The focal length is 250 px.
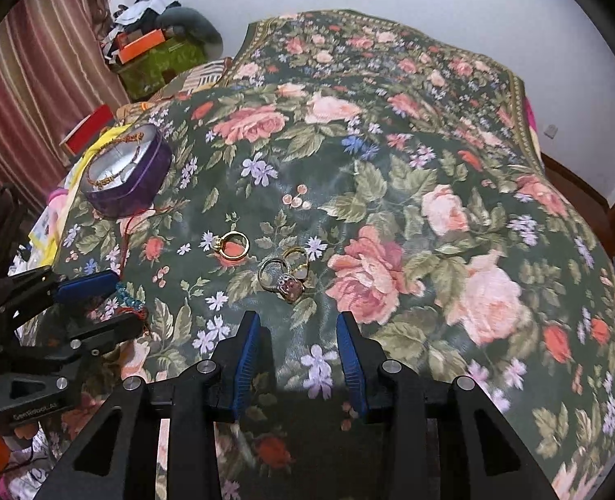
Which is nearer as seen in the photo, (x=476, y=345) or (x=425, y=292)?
(x=476, y=345)

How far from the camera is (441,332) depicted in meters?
0.104

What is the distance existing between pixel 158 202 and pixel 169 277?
0.257ft

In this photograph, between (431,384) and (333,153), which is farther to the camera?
(333,153)

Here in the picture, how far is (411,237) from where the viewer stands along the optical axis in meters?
0.144

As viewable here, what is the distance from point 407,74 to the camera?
1.289 feet

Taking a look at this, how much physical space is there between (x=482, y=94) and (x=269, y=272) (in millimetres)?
618

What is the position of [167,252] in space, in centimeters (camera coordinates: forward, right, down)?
(15.9, -9.8, 0.1)

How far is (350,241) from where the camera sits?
0.149 meters

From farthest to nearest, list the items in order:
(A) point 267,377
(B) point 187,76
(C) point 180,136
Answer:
(B) point 187,76 → (C) point 180,136 → (A) point 267,377

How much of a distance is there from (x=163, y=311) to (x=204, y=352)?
4.0 cm

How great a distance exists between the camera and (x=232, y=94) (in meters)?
0.219

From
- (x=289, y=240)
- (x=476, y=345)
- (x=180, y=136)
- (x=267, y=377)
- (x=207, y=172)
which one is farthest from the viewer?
(x=180, y=136)

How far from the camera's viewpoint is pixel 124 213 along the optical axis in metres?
0.176

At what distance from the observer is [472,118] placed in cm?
38.0

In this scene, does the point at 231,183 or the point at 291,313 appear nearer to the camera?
the point at 291,313

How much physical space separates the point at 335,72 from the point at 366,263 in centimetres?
44.5

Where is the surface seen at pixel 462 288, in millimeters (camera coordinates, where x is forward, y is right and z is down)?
(111, 80, 19)

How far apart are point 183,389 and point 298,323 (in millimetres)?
80

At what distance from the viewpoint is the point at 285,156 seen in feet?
0.543

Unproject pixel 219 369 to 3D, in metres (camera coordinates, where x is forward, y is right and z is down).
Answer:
(0.074, -0.029, 0.040)

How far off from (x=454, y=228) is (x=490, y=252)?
0.030m

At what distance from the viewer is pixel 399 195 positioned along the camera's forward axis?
5.95 inches
